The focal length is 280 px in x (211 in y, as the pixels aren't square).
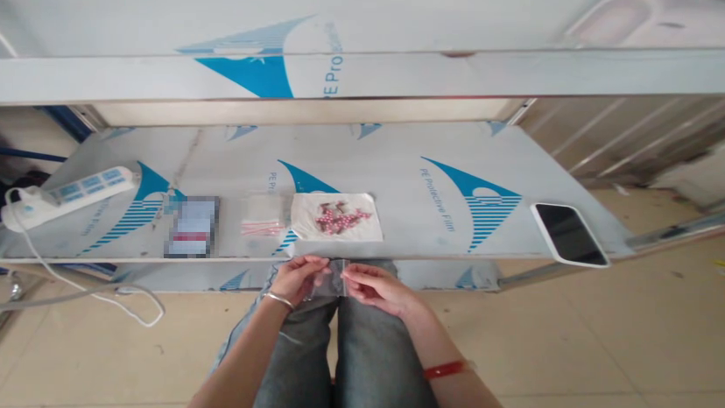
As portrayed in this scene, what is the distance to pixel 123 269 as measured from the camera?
78.5 cm

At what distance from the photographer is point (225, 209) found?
544 millimetres

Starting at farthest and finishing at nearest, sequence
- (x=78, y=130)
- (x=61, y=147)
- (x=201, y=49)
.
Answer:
(x=61, y=147), (x=78, y=130), (x=201, y=49)

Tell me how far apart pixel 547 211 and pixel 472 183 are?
140 mm

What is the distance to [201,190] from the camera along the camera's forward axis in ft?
1.82

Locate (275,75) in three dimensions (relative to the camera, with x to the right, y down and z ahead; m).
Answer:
(-0.047, -0.093, 0.134)

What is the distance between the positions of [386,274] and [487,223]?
0.26m

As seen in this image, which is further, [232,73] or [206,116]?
[206,116]

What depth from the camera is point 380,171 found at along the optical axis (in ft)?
2.22

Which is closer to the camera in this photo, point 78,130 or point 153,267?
point 78,130

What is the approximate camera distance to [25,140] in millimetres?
616

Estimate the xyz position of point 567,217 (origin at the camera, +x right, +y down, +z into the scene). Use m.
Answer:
(0.383, 0.024, 0.673)

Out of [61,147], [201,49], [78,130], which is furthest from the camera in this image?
[61,147]

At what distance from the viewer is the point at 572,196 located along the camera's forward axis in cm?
68.4

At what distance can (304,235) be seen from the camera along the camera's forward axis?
0.54 metres

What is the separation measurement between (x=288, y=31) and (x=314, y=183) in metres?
0.49

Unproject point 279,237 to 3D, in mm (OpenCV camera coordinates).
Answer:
(-161, 83, 533)

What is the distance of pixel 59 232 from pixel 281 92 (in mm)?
640

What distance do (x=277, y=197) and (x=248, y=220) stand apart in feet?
0.31

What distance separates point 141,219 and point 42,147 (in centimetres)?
61.9

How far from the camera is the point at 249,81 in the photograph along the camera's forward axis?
135mm

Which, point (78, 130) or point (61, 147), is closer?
point (78, 130)

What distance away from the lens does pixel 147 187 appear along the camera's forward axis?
1.742 feet
